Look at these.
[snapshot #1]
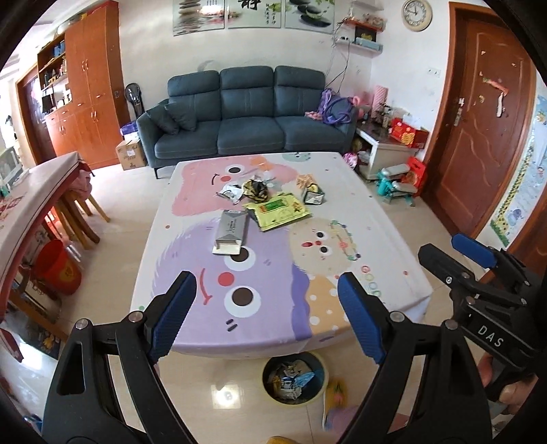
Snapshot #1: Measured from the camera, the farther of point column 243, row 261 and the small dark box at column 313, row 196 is the small dark box at column 313, row 196.
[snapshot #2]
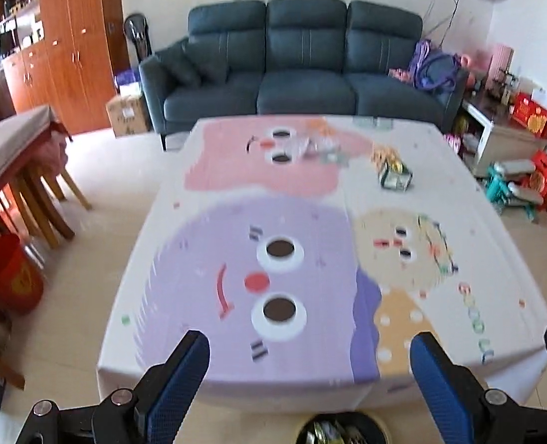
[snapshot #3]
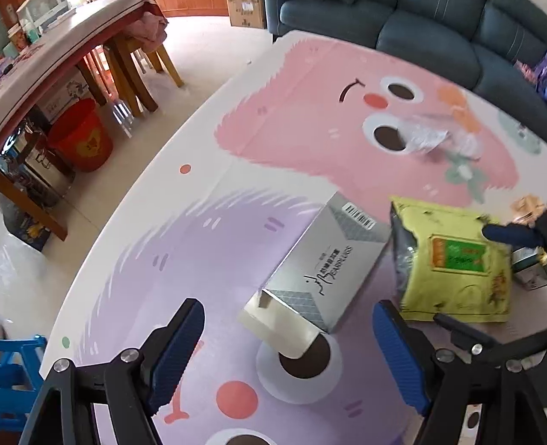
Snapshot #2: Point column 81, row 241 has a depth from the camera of 151cm.
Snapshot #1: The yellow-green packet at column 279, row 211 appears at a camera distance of 54cm.
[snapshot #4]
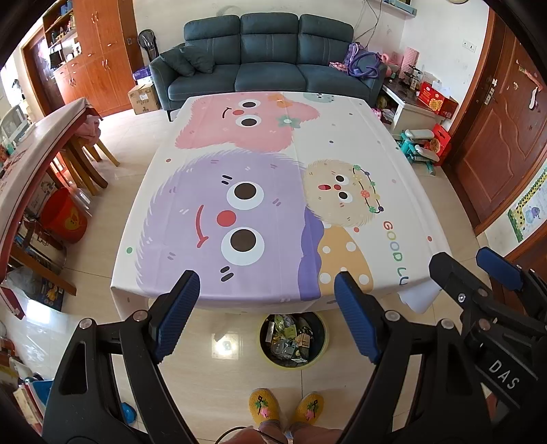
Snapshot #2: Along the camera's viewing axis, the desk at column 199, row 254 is 45cm out.
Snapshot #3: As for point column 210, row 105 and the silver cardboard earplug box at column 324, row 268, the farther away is point column 210, row 105.
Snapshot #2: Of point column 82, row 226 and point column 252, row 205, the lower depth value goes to point column 252, row 205.
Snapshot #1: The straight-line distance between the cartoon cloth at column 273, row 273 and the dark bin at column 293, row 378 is 63cm.
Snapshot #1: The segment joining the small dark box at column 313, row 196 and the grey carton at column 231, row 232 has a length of 26cm.
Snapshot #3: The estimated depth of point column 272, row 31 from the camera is 147cm.
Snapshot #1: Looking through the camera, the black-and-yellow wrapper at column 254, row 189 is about 58cm away.
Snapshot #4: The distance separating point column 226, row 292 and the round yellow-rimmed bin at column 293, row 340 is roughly 61cm.
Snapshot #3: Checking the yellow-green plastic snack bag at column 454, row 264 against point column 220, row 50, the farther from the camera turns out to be point column 220, row 50.
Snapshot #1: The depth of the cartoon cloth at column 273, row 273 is 42cm.
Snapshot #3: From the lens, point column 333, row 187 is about 24cm away.
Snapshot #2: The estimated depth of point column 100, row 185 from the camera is 191cm.
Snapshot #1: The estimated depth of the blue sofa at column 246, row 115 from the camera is 230cm.
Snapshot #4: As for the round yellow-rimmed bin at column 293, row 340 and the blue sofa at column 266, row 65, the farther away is the blue sofa.
